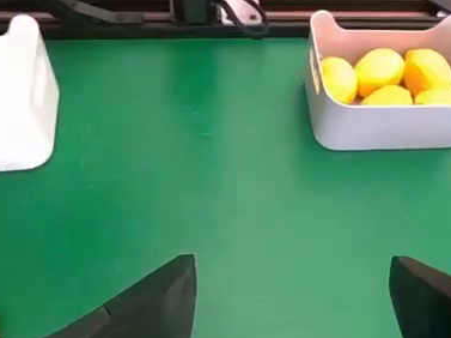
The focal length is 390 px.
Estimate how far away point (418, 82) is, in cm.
44.3
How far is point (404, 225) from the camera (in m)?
0.402
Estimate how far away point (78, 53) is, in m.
0.474
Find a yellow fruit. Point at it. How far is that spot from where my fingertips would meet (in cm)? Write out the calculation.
Where the fingertips would meet: pixel (293, 273), depth ≈ 10.9 cm
Yellow fruit: pixel (379, 67), depth ≈ 43.9 cm
Ahead = object depth − fingertip depth = 43.9 − 10.9 = 33.0 cm
Right of the fingertips ≈ 13.0 cm
Down from the fingertips ≈ -17.7 cm
Distance = √(ahead² + right² + down²) = √(33.0² + 13.0² + (-17.7)²) = 39.6 cm
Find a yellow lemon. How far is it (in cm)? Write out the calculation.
Location: (390, 95)
Edges: (370, 95), (409, 95)
Apparent size = 409 − 370 = 39 px
Physical size ≈ 4.2 cm
Distance from the camera = focal length × physical size / apparent size = 390 × 4.2 / 39 = 42.0 cm
